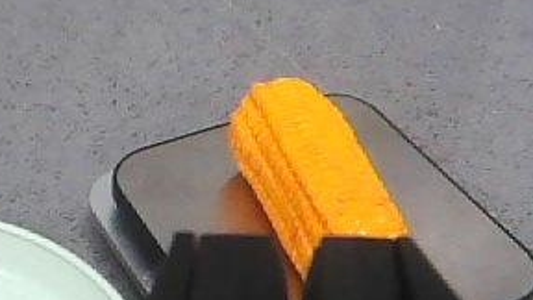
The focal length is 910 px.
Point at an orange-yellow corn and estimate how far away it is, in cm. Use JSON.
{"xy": [311, 176], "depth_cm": 33.4}
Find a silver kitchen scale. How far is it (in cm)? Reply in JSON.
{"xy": [176, 186], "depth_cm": 37.6}
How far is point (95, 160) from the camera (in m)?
0.431
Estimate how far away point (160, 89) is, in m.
0.485
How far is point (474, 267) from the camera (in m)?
0.354
